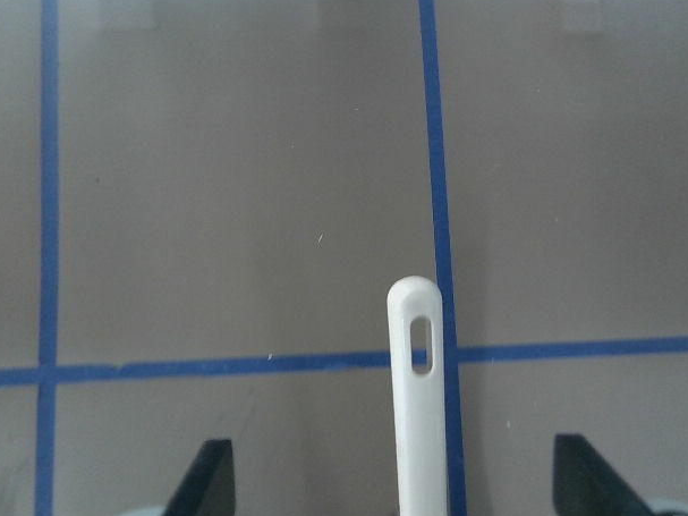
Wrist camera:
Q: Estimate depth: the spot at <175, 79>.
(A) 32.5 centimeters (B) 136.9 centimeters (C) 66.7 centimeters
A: A
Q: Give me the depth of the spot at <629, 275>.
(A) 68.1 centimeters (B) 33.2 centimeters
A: B
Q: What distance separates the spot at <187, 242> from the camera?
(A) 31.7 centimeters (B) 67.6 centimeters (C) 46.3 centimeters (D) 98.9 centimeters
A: A
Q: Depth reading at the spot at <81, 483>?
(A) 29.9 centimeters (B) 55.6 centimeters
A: A
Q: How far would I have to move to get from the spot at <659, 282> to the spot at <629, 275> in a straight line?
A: 2.0 centimeters
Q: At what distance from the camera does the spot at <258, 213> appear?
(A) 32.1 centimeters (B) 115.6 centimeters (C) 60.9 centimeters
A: A
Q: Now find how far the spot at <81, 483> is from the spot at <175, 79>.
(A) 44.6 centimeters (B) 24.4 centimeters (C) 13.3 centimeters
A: B
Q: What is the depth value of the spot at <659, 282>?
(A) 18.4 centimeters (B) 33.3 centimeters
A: B
